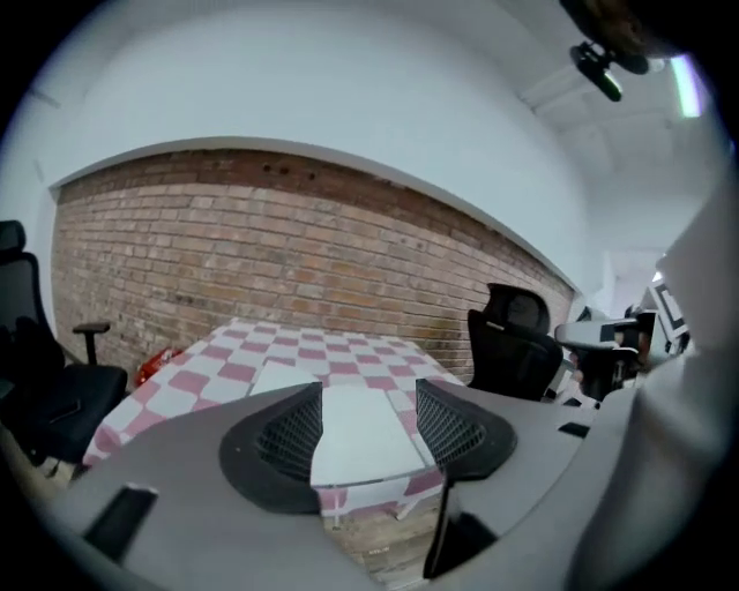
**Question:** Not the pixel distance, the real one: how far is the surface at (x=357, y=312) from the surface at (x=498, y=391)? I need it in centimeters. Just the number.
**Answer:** 73.0

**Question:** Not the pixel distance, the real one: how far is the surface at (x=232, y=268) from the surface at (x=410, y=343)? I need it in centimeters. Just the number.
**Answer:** 82.3

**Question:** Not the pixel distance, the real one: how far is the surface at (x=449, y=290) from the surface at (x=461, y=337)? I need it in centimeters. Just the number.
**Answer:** 30.7

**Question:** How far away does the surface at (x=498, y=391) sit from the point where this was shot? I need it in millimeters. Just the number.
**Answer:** 614

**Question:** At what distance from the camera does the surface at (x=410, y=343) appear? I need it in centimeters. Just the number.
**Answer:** 76.9

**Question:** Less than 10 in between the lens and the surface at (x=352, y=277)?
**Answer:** No.

